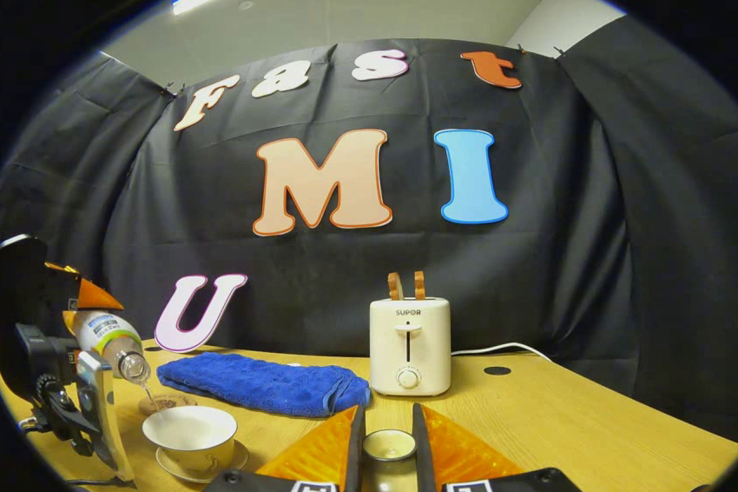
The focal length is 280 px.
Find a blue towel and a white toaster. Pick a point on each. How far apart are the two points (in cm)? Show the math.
Blue towel: at (308, 390), depth: about 37.5 cm
White toaster: at (409, 322), depth: about 40.8 cm
Offset across the image: about 18.8 cm
Depth offset = 40.8 - 37.5 = 3.3 cm
Distance = sqrt(offset across the image^2 + depth offset^2) = sqrt(18.8^2 + 3.3^2) = 19.1 cm
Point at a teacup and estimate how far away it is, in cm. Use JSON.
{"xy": [193, 431], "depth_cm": 17.6}
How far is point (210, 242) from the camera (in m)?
0.71
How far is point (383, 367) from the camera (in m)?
0.43
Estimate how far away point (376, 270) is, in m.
0.70
